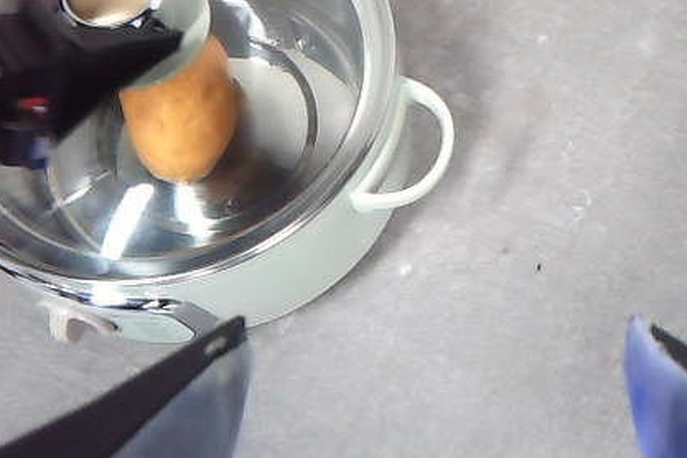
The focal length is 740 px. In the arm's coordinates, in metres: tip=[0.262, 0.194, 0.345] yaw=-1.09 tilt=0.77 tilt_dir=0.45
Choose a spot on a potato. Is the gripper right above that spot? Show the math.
Potato: at (182, 114)
Going straight down, the gripper lands at: (414, 454)
Error right in the image: about -0.129 m
Error up in the image: about 0.162 m
Image right, in the arm's axes = (cos(yaw), sin(yaw)) = (cos(-1.09), sin(-1.09)) = (0.462, -0.887)
Image up, in the arm's axes = (-sin(yaw), cos(yaw)) = (0.887, 0.462)
Move = error right * image right + error up * image up = -0.129 * (0.462, -0.887) + 0.162 * (0.887, 0.462) = (0.084, 0.189) m
Target = tip + move = (0.262, 0.194) + (0.084, 0.189) = (0.346, 0.383) m
Distance to move = sqrt(0.084^2 + 0.189^2) = 0.207 m
Lined up (within 0.02 m)? 0.207 >= 0.02, so no
